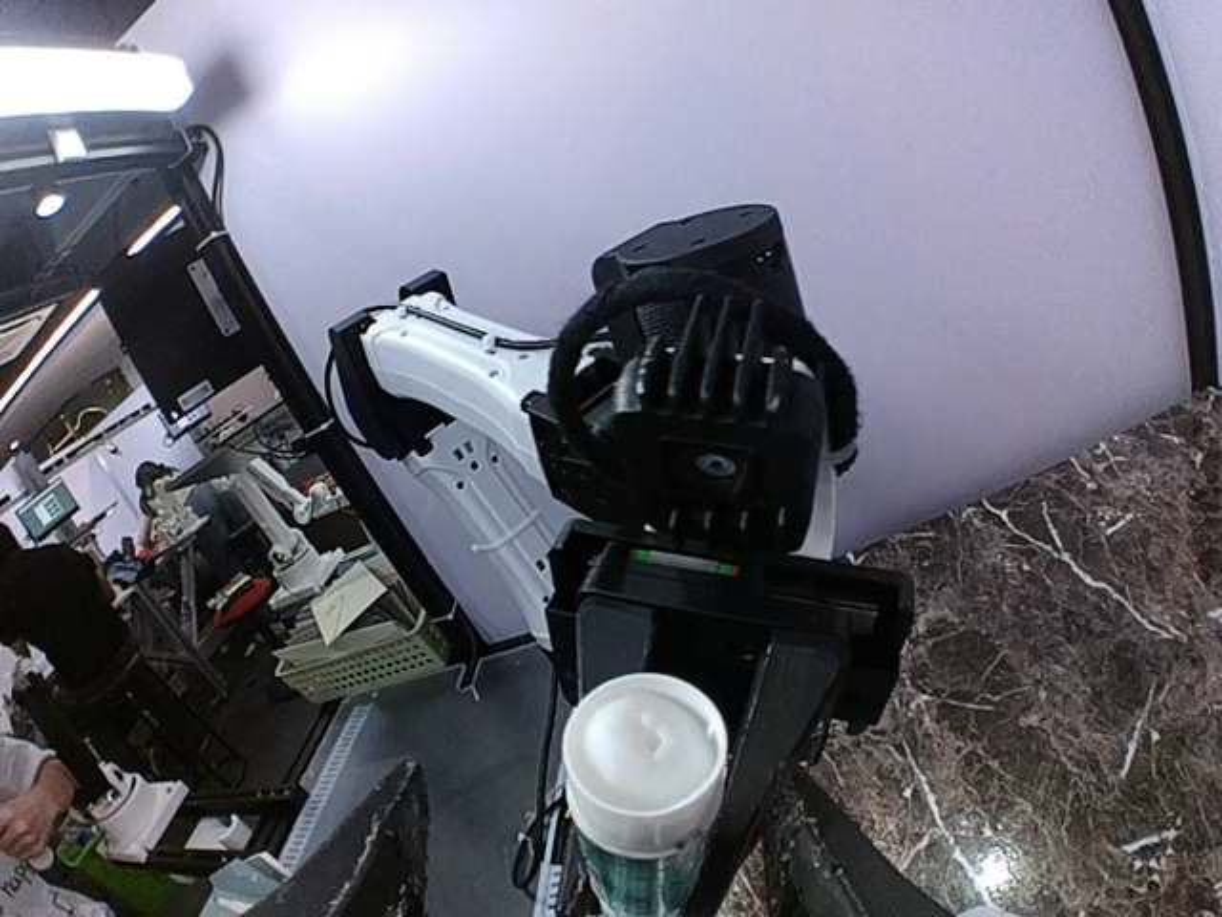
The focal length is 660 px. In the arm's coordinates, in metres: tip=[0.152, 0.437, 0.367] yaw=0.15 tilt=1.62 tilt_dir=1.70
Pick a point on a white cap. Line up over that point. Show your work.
White cap: at (646, 744)
Going straight down, the gripper lands at: (671, 887)
Offset right in the image ~ 0.014 m, ignoring height (the point only appears left of the landing spot because of the viewpoint)
Offset up in the image ~ -0.007 m, ignoring height (the point only appears above the landing spot because of the viewpoint)
Image right, in the arm's axes = (cos(yaw), sin(yaw)) = (cos(0.15), sin(0.15)) = (0.989, 0.149)
Image up, in the arm's axes = (-sin(yaw), cos(yaw)) = (-0.149, 0.989)
Move = offset right * image right + offset up * image up = 0.014 * (0.989, 0.149) + (-0.007) * (-0.149, 0.989) = (0.015, -0.005) m
Goal = tip + move = (0.152, 0.437) + (0.015, -0.005) = (0.167, 0.432) m
Length of the move = sqrt(0.015**2 + (-0.005)**2) = 0.016 m
Lined up before the move (within 0.02 m)? 0.016 < 0.02, so yes
